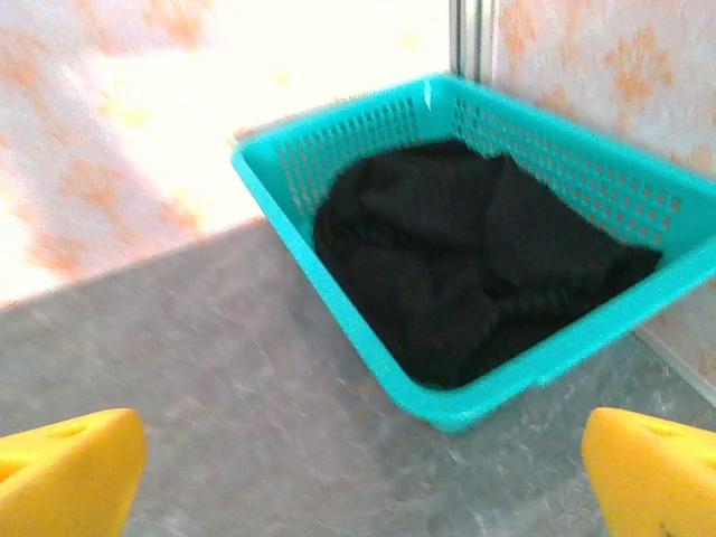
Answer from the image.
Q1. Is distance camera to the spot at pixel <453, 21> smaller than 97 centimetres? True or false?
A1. True

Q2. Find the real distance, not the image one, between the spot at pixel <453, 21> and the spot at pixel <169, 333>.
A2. 42.5 centimetres

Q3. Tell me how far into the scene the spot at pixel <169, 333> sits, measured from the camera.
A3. 40.2 centimetres

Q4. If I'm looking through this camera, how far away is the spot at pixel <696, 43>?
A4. 26.7 centimetres

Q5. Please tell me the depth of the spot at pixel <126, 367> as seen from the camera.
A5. 38.0 centimetres

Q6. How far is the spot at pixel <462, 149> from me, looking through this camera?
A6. 44.0 centimetres

